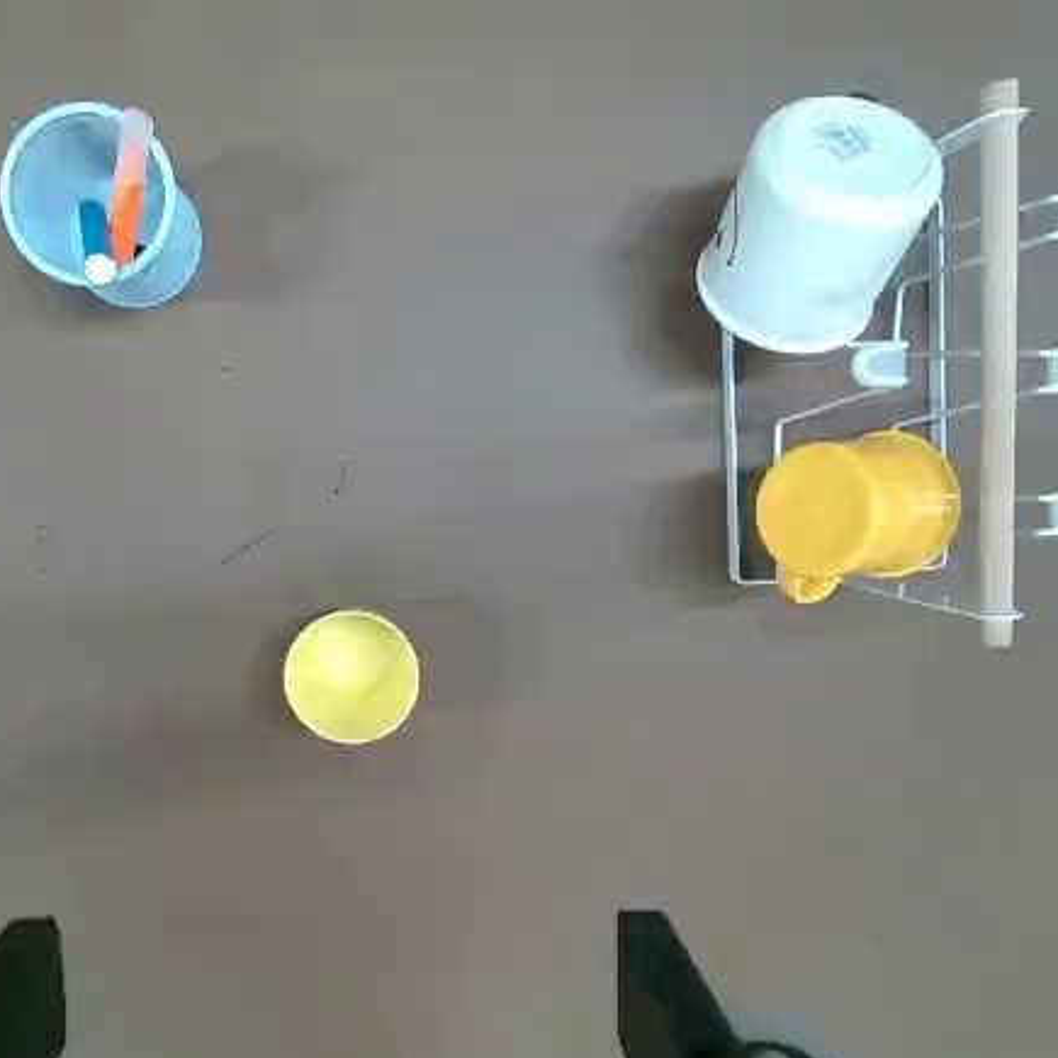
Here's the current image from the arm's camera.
### would the yellow cup @ [869, 504] be more than 33 millimetres across
Answer yes or no.
yes

### Measure the yellow cup @ [869, 504] for me, longest side. Measure in millimeters. Number only.
97

### What's the distance between the blue cup @ [59, 164] and the yellow cup @ [869, 504]? Measure in millimeters. Number only.
446

